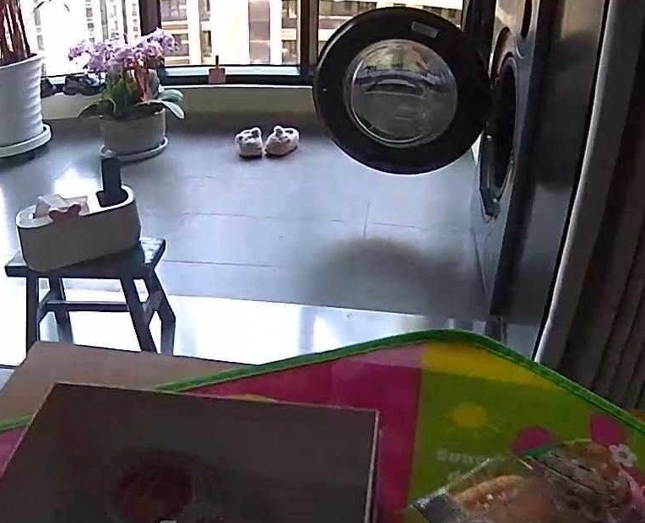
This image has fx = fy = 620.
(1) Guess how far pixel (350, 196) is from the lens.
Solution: 208 centimetres.
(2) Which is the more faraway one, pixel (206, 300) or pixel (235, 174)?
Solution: Pixel (235, 174).
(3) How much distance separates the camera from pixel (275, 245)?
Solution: 181 centimetres.
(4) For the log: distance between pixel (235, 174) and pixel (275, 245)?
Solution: 55 centimetres.
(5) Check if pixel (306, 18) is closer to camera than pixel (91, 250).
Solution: Nope.
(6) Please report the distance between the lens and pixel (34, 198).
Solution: 207 centimetres.
